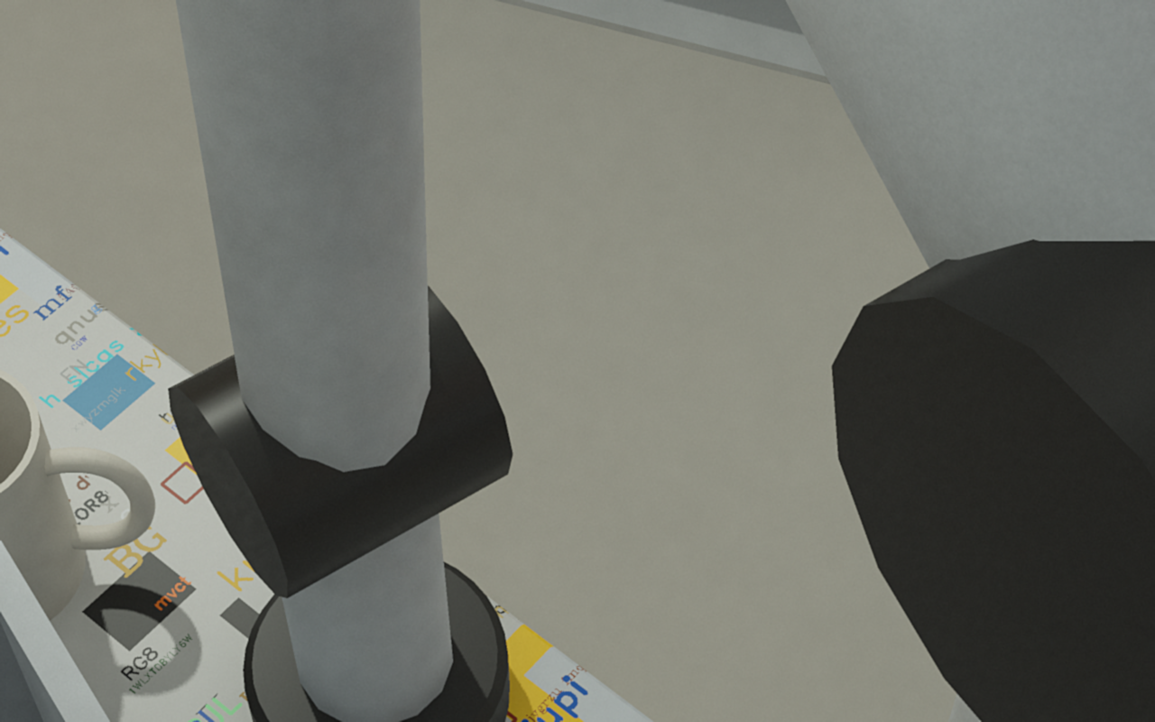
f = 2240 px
What depth does the camera see the mug at [45, 504] at?
Answer:
Somewhere near 867 millimetres.
Pick the nearer of the surface at [444, 381] and the surface at [426, 99].
Answer:
The surface at [444, 381] is the nearer one.
Given the surface at [97, 684] and the surface at [719, 152], return the one farther from the camera.
Answer:
The surface at [719, 152] is farther.
Estimate the distance from the camera to the surface at [90, 460].
Answer:
Looks like 858 millimetres.
